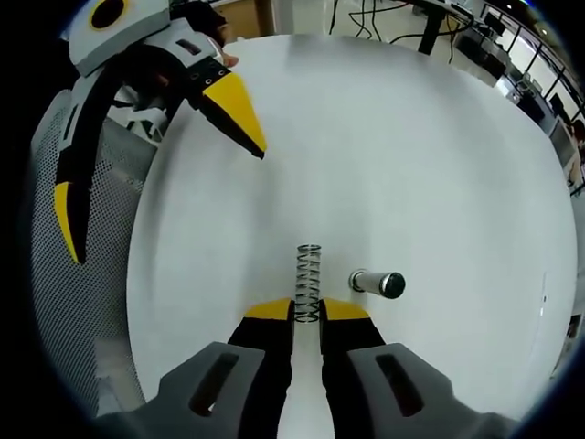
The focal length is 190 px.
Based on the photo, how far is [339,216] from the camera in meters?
0.140

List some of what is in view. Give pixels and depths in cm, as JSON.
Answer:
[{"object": "spring", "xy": [309, 271], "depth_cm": 12.6}, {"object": "pin", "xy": [377, 283], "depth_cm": 7.9}]

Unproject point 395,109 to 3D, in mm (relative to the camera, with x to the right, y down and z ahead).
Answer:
(105, -118, 174)

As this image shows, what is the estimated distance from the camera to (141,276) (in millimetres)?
131

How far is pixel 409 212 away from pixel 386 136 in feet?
0.251

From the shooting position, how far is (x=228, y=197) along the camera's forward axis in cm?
14.9

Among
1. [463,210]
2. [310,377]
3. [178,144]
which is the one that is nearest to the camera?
[310,377]

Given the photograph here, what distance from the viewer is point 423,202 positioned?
140 mm

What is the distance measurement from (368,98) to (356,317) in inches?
8.31

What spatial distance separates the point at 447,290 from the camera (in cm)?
11.7

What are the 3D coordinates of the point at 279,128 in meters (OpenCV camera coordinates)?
(-0.020, -0.081, 0.168)

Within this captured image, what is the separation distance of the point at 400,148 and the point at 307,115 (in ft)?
0.311

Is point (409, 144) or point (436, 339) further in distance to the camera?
point (409, 144)

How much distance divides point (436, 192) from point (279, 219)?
0.139 m

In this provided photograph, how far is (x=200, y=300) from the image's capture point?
12.4 centimetres

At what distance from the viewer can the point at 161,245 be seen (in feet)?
0.457

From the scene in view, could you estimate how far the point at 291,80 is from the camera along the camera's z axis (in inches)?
7.61

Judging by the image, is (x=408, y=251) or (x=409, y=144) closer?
(x=408, y=251)
